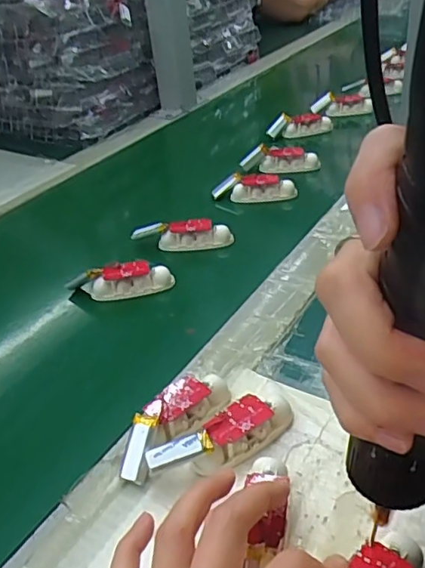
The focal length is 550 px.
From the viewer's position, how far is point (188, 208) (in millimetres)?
956

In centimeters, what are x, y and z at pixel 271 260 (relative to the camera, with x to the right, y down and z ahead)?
(6.4, -2.6, 60.3)

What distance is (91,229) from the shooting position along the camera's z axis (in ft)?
2.713

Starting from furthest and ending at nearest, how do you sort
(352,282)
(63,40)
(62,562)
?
(63,40) > (62,562) > (352,282)

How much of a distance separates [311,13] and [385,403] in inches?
57.56

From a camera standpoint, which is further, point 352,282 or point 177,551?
point 177,551

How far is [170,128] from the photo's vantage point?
828mm

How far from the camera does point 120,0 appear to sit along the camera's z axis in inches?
29.53

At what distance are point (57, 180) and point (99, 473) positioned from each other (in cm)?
44.1

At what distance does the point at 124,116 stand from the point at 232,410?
0.586 m

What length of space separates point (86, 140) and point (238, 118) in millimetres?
474

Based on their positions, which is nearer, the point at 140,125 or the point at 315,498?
the point at 315,498

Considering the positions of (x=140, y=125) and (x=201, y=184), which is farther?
(x=201, y=184)

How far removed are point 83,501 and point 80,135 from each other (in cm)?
54.8

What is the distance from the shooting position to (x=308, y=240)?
471mm

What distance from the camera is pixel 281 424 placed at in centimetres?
30.6

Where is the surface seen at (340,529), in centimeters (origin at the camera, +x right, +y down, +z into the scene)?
(6.0, 11.5, 25.8)

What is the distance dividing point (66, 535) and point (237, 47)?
3.067 feet

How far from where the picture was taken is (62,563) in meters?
0.254

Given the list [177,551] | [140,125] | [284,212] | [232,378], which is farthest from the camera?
[140,125]

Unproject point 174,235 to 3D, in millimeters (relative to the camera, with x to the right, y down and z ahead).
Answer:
(-34, -43, 492)

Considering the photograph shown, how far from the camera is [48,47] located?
690 millimetres

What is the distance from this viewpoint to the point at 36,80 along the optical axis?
0.721 metres
